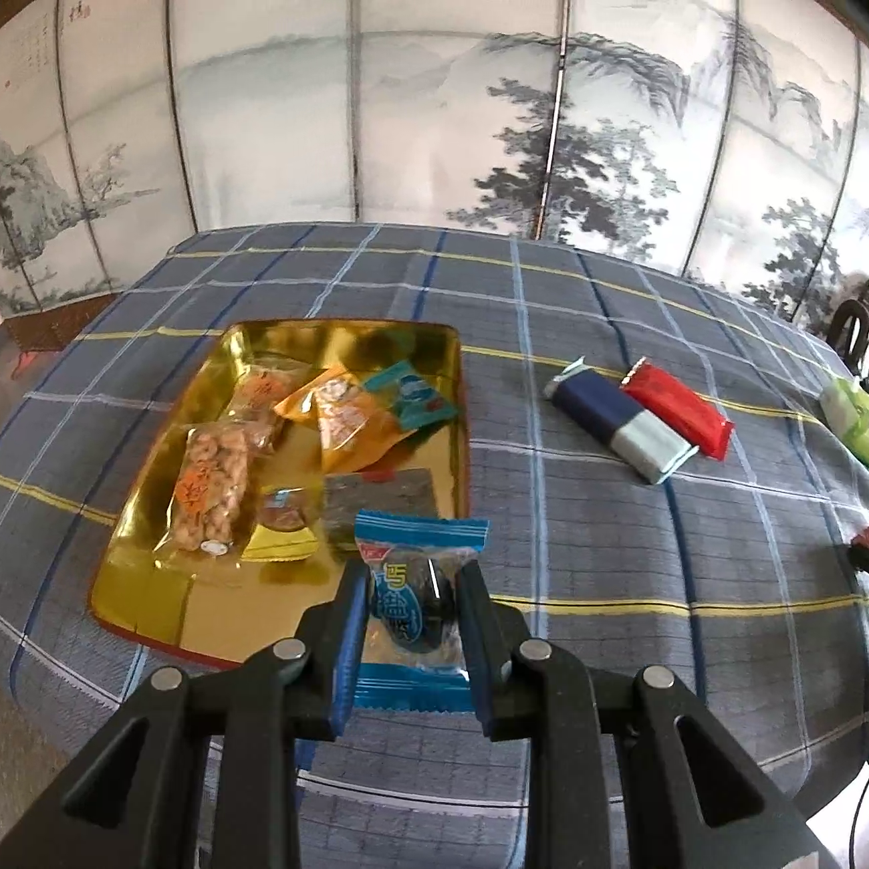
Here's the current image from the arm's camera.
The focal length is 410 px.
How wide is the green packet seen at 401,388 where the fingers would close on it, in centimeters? 3 centimeters
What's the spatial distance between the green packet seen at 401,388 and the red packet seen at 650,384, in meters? 0.22 meters
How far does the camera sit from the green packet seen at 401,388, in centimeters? 27 centimeters
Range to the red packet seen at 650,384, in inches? 12 inches
